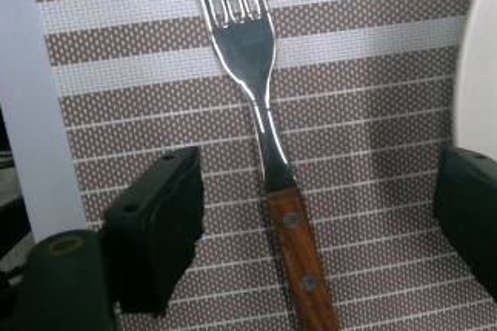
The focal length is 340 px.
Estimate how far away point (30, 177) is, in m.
0.129
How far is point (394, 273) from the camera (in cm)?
14.5
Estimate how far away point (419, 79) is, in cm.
13.5
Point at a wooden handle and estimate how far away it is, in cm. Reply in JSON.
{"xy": [308, 287], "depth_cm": 13.0}
